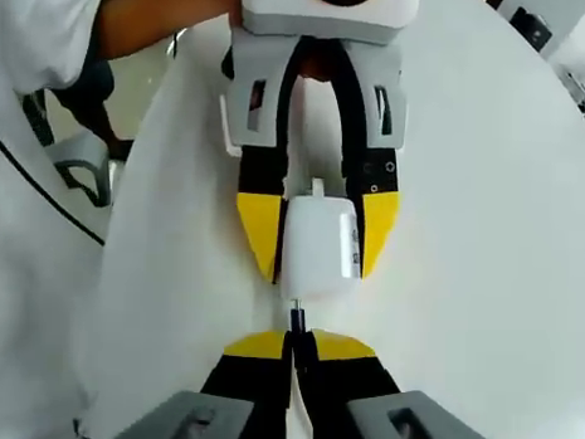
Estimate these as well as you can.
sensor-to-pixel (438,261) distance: 16.3 centimetres.
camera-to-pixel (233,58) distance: 11.5 centimetres.
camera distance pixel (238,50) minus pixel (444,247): -5.4 centimetres.
